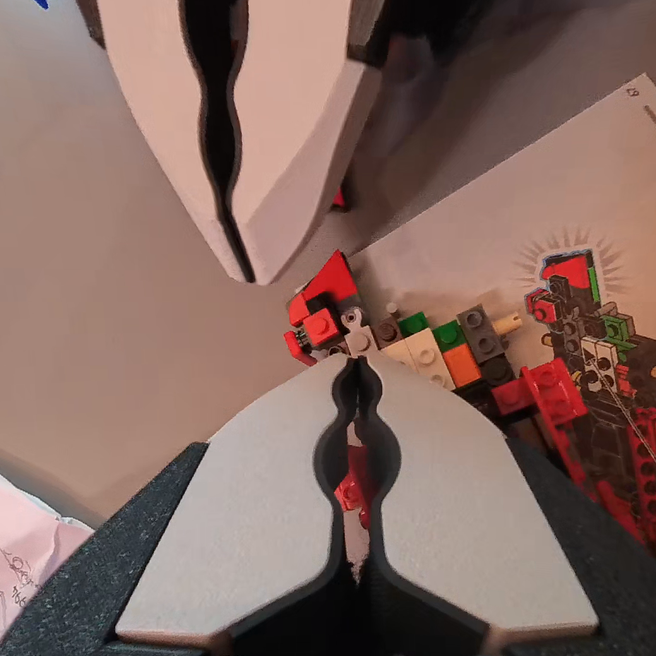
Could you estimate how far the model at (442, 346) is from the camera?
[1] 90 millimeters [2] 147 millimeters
[2] 147 millimeters

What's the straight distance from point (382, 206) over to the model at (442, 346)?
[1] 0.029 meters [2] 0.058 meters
[2] 0.058 meters

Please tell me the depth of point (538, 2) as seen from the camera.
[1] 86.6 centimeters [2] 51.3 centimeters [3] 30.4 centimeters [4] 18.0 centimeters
[4] 18.0 centimeters

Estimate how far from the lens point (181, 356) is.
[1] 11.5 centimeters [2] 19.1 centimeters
[2] 19.1 centimeters

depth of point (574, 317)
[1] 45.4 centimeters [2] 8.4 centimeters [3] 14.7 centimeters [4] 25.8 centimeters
[3] 14.7 centimeters

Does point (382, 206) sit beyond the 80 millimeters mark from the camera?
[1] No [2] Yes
[2] Yes

